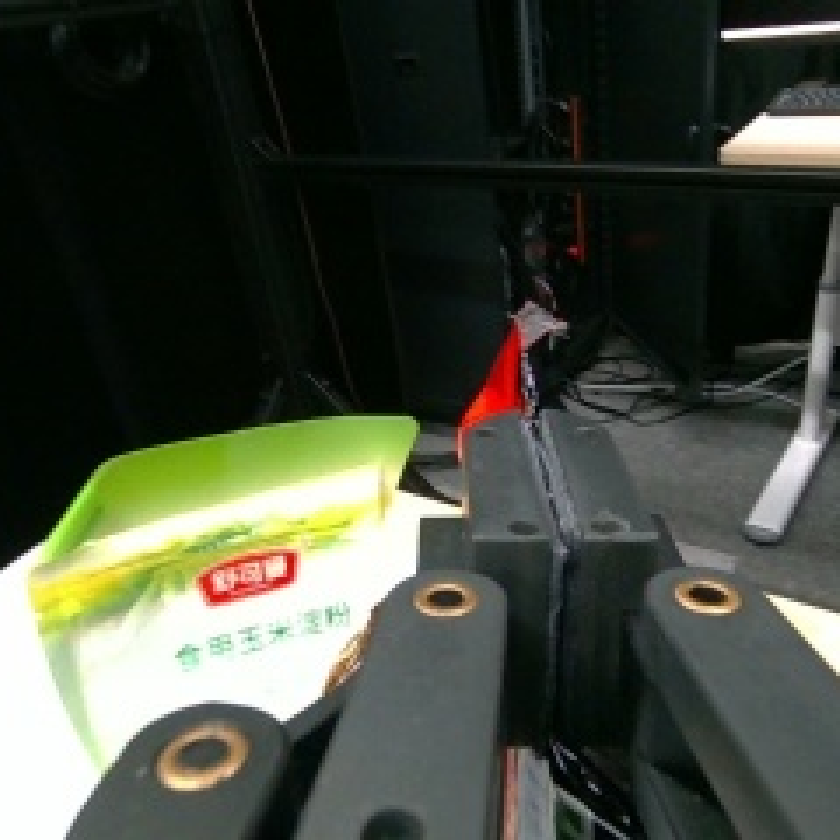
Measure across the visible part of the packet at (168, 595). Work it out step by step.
True size ≈ 13.7 cm
Edge pixels: (38, 632), (389, 535)
Apparent size = √((389 − 38)² + (632 − 535)²) = 364 px
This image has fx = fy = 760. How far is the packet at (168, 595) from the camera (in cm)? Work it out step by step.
Depth = focal length × true size ÷ apparent size = 760 × 13.7 ÷ 364 = 28.6 cm
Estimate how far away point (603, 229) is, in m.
2.036
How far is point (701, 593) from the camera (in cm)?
7.2
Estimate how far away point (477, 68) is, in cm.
138.9
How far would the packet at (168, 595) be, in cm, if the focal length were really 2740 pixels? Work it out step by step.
Depth = focal length × true size ÷ apparent size = 2740 × 13.7 ÷ 364 = 103.1 cm
